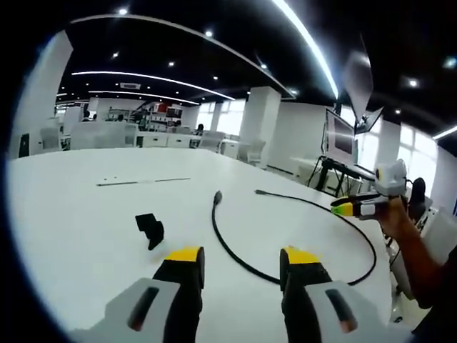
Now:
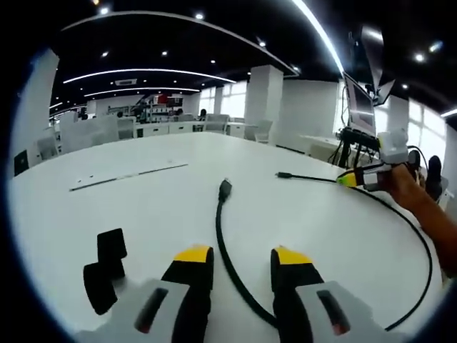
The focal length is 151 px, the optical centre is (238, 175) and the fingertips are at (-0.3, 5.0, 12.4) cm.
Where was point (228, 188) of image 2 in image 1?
[219, 197]
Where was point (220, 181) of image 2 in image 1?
[214, 193]
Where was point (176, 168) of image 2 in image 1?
[179, 181]
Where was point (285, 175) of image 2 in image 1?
[261, 191]
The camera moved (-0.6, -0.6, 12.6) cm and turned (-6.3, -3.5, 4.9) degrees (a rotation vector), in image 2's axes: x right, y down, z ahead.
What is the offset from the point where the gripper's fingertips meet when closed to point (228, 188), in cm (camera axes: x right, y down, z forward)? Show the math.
Same point in image 1: (219, 197)
Lens distortion: small
Corrected for the turn = (219, 197) rotated by (6.3, 3.5, -4.9) degrees = (230, 181)
Shift in y = 181 - 188 = -7 px, too small to triangulate
Depth by eye ≈ 22.9 cm
Right of the camera = (x - centre x) · depth / focal length = (228 - 238) · 22.9 / 151 = -1.5 cm
Down from the camera = (y - centre y) · depth / focal length = (188 - 175) · 22.9 / 151 = 2.0 cm
Offset = (right, down, depth) - fingertips = (-1.5, 2.0, 22.9) - (-0.3, 5.0, 12.4) = (-1.2, -3.0, 10.5) cm
Between the fingers? no
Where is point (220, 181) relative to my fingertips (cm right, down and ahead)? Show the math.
Same point in image 1: (214, 193)
Lens distortion: small
Corrected for the turn = (214, 193) rotated by (6.3, 3.5, -4.9) degrees = (224, 178)
Shift in x = 224 - 220 = 4 px, too small to triangulate
Depth by eye ≈ 26.9 cm
Right of the camera = (x - centre x) · depth / focal length = (220 - 238) · 26.9 / 151 = -3.2 cm
Down from the camera = (y - centre y) · depth / focal length = (181 - 175) · 26.9 / 151 = 1.1 cm
Offset = (right, down, depth) - fingertips = (-3.2, 1.1, 26.9) - (-0.3, 5.0, 12.4) = (-2.9, -3.9, 14.5) cm
Between the fingers? no
